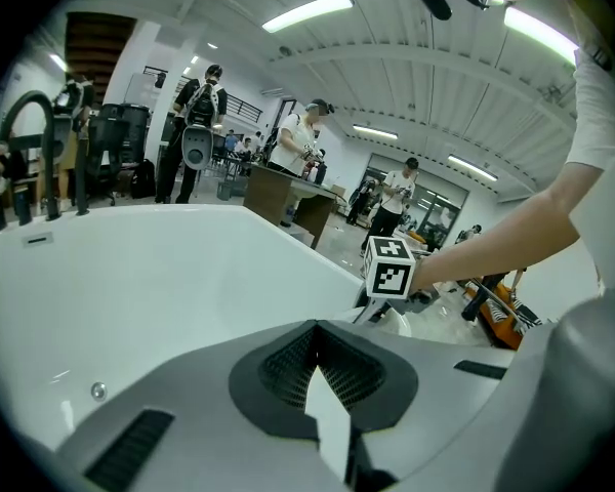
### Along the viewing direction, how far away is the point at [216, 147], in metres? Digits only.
3.332

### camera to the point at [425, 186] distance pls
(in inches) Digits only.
157.6

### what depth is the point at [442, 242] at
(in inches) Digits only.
157.9

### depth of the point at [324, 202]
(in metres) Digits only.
1.622

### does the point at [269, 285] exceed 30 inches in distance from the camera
No.

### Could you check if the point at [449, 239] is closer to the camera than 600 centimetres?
Yes.

